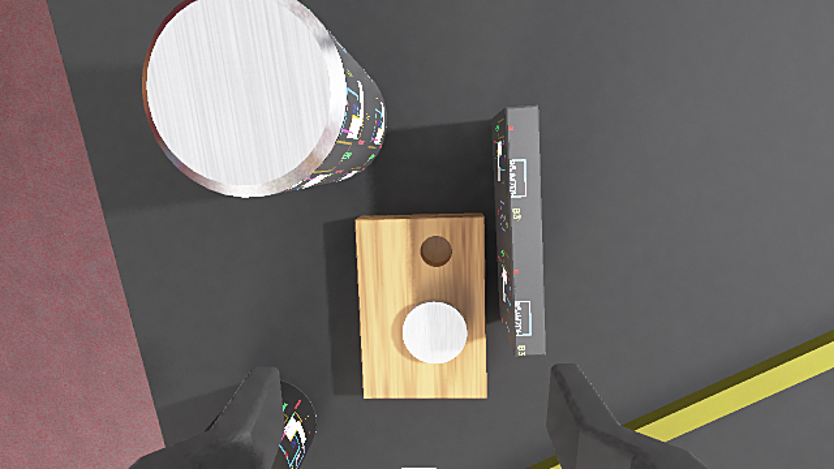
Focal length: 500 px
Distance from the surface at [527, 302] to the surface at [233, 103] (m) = 0.14
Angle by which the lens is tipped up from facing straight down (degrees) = 9
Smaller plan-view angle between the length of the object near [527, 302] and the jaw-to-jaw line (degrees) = 87
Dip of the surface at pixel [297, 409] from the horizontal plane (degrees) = 90
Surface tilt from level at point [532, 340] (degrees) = 0
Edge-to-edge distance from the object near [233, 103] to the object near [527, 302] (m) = 0.06
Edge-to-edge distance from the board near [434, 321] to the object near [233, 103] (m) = 0.02
